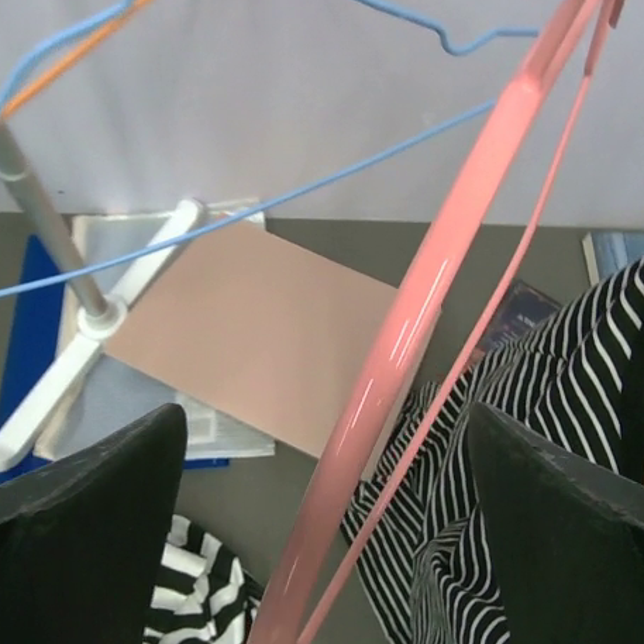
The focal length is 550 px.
In a straight line, how far is the dark striped garment at pixel <572, 379> from the fingertips, in centimetres?
=> 16.9 cm
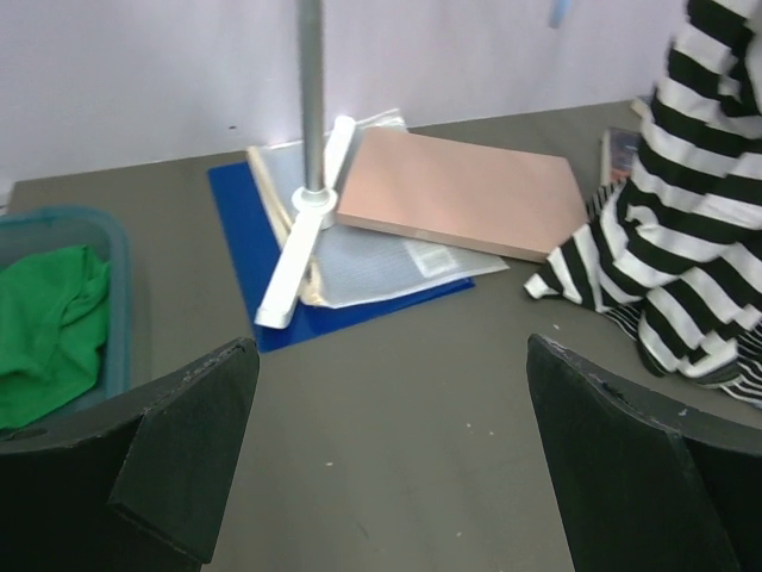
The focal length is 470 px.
In a straight line, how far is the dark striped garment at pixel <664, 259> from the fingertips, in centimetres?
=> 37.7 cm
